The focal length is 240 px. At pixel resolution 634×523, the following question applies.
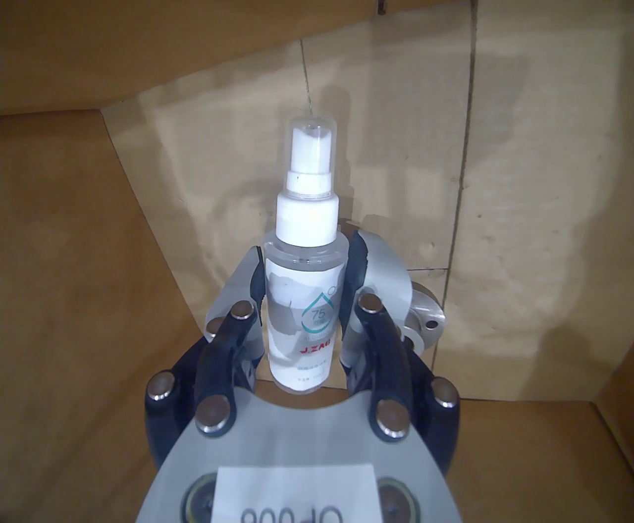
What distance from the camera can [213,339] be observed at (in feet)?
0.253

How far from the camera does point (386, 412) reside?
58 mm

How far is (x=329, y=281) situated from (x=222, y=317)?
4.6cm

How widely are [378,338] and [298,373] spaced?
7.8 cm

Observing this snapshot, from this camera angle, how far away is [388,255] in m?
0.105

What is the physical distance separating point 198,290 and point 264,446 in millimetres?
183

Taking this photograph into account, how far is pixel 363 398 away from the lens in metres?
0.064

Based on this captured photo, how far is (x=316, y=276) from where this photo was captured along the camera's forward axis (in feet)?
0.334

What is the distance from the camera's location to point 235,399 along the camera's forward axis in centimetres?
6.2

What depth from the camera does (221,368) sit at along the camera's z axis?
0.068 m

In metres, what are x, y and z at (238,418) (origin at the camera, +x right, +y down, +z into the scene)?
(-0.016, 0.040, 0.059)

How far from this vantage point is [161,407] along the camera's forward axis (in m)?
0.062

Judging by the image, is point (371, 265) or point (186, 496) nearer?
point (186, 496)

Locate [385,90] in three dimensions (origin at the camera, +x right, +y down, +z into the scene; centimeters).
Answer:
(4.4, -9.0, 12.4)

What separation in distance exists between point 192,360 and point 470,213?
16.5 cm

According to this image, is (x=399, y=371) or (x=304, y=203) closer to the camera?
(x=399, y=371)

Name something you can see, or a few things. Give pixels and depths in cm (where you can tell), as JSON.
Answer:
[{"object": "cardboard box", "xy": [519, 197]}, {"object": "small spray bottle", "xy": [302, 316], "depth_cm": 11.2}]

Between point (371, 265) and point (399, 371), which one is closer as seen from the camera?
point (399, 371)
